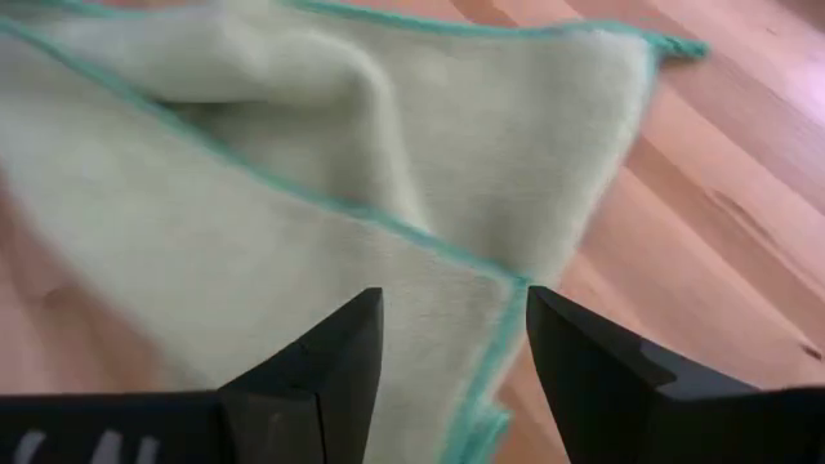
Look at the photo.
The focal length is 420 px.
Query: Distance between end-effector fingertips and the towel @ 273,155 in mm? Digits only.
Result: 153
